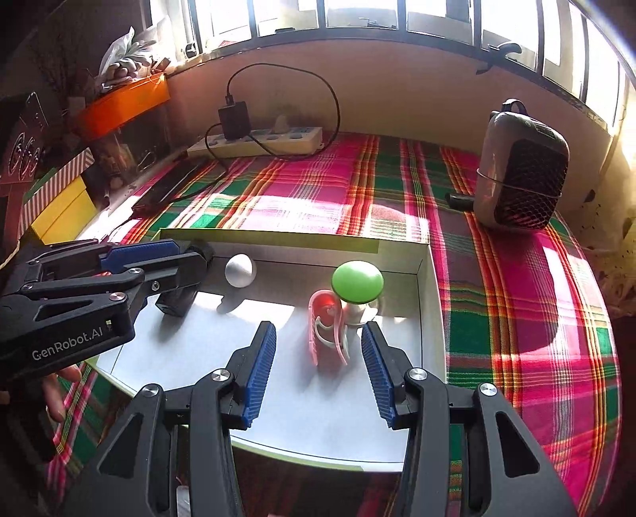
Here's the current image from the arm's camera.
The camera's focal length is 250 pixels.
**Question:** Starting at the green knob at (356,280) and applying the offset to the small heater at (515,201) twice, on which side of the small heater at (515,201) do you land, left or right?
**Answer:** right

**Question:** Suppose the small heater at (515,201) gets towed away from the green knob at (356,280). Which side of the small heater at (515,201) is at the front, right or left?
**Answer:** right

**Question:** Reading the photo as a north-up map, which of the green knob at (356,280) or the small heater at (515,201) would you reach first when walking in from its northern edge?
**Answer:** the small heater

